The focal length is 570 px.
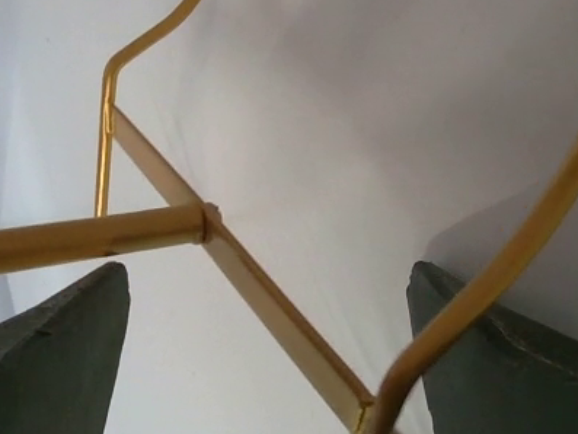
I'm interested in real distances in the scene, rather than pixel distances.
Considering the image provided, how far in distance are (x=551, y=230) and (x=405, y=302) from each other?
0.055 meters

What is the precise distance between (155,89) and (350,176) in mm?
151

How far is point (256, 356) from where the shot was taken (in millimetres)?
238

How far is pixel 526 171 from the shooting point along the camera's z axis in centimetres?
12.6

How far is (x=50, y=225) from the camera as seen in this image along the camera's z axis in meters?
0.133

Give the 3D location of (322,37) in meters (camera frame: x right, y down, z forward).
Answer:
(0.010, -0.055, 0.175)

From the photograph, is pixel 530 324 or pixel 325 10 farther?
pixel 325 10

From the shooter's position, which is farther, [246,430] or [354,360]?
[246,430]

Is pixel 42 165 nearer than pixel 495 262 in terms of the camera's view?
No

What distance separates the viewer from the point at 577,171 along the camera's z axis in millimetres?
109

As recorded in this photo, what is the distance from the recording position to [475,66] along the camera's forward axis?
0.132m

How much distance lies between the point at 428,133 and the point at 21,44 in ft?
1.642

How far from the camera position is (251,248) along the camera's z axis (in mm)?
230

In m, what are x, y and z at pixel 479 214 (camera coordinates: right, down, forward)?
(0.046, -0.001, 0.137)

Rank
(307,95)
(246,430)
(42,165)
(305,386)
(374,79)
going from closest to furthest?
(374,79), (307,95), (305,386), (246,430), (42,165)

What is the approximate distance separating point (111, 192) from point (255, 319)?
17.6 centimetres

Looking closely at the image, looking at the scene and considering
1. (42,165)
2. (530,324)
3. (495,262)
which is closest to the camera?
(530,324)

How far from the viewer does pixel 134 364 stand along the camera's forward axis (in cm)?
38.0

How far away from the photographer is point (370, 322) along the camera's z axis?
17.6cm

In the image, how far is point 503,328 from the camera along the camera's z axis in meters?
0.099

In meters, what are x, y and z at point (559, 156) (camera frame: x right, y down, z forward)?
(0.056, -0.013, 0.119)

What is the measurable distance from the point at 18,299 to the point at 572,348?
805 mm
